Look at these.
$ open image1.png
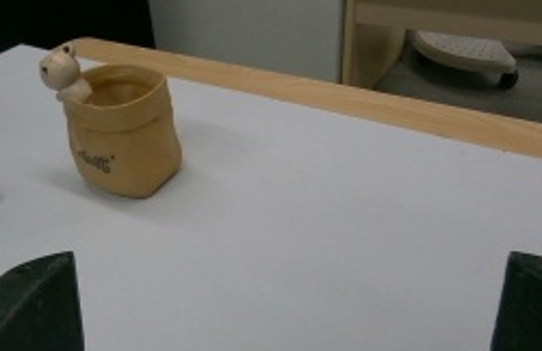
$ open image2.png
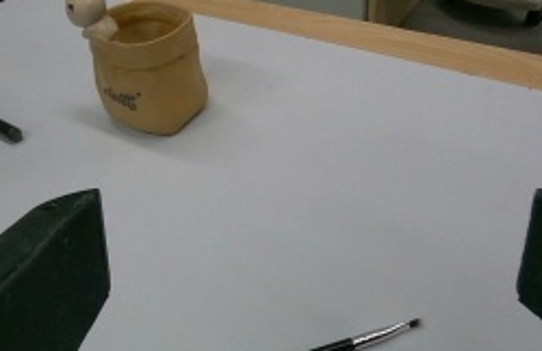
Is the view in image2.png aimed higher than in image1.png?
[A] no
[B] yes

A

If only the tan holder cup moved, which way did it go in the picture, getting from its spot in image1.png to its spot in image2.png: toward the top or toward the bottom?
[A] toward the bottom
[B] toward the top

B

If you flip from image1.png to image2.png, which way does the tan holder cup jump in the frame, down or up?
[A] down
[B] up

B

